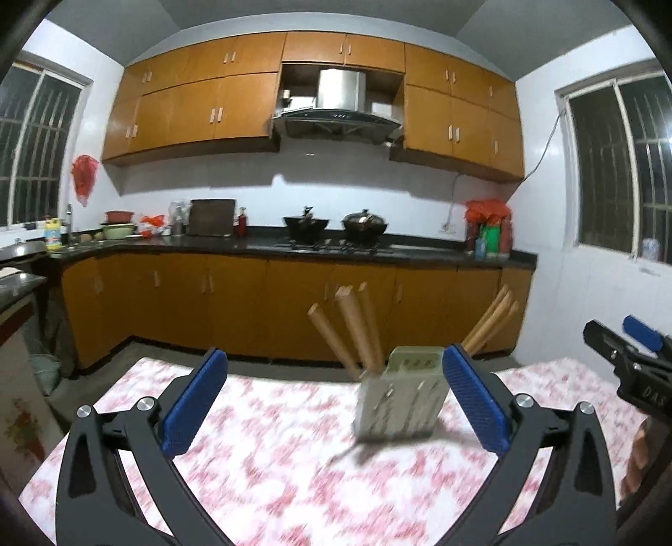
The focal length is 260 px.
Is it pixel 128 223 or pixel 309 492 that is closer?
pixel 309 492

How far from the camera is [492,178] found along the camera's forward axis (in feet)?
6.18

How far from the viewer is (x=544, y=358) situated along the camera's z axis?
135.6 cm

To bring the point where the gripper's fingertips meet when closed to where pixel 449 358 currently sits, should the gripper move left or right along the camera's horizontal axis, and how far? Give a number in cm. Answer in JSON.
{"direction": "right", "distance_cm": 5.4}

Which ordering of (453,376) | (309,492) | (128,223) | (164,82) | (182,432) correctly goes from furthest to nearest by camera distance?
(128,223)
(164,82)
(309,492)
(453,376)
(182,432)

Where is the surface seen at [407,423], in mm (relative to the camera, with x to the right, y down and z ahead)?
(108, 227, 332)

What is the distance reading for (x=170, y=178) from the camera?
183.4cm

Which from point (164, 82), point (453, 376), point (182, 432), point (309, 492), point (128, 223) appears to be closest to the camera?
point (182, 432)

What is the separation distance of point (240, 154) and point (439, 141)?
153.2 cm

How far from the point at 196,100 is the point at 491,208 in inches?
98.18

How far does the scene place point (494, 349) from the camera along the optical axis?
1702 millimetres

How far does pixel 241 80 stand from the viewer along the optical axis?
1.38 meters

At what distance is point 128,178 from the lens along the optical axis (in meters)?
1.78

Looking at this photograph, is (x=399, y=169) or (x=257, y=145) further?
(x=399, y=169)

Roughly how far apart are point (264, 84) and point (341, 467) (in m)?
2.00

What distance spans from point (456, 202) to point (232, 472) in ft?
7.58

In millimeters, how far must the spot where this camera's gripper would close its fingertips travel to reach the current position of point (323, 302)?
1401

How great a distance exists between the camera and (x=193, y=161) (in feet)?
5.99

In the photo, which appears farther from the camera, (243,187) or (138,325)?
(243,187)

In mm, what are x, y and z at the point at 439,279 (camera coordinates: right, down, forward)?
(656, 45, 1544)

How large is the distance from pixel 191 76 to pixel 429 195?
2.19 meters

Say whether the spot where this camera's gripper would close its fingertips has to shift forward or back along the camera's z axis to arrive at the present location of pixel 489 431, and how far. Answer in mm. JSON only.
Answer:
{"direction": "back", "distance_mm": 67}

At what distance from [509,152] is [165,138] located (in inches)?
105.70

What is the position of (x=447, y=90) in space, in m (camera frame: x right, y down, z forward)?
(0.852, -1.386, 1.481)

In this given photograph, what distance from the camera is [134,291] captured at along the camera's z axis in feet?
4.69

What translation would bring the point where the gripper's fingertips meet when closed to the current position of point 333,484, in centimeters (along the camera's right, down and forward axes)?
(-0.2, 24.2, 12.4)

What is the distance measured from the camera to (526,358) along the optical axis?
5.115 feet
